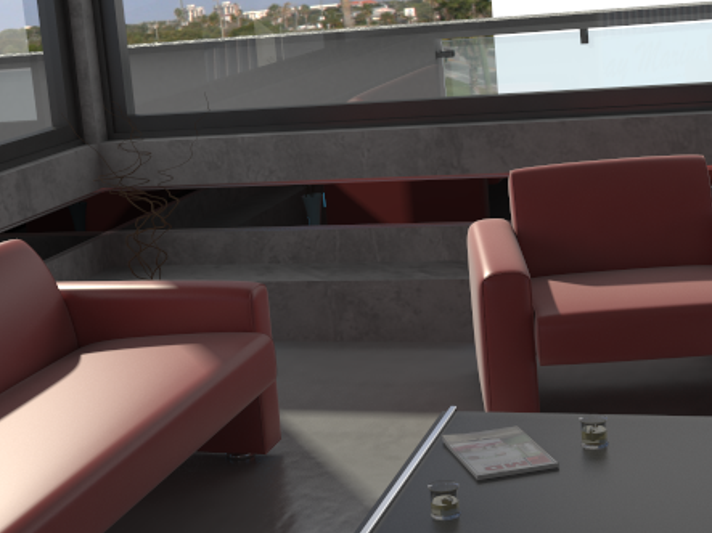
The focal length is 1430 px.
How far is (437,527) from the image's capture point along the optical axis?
3.54 metres

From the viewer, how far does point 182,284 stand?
5.28 metres

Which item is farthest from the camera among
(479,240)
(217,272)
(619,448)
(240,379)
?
(217,272)

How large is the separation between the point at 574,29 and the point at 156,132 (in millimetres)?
2234

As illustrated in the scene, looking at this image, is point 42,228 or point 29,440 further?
point 42,228

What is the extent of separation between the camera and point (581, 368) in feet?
20.1

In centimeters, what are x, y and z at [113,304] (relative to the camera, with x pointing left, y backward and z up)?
(91, -532, -14)

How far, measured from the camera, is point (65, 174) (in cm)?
711

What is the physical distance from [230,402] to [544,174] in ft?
6.07

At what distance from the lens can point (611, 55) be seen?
675cm

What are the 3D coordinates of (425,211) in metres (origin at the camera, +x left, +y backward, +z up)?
(-0.34, -7.00, 0.27)

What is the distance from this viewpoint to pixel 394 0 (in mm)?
6992

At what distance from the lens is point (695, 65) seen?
6651 mm

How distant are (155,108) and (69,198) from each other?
72 centimetres

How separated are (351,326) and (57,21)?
7.21 ft

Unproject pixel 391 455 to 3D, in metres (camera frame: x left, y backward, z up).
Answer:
(-0.13, -5.29, -0.69)

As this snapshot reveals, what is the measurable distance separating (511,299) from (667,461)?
134cm

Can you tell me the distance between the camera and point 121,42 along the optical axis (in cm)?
744

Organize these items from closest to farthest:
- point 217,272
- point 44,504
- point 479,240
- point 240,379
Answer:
point 44,504 → point 240,379 → point 479,240 → point 217,272

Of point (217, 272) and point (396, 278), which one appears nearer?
point (396, 278)

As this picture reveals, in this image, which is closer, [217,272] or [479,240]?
[479,240]

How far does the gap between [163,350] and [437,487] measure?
1650 mm

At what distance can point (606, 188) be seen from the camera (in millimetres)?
5829
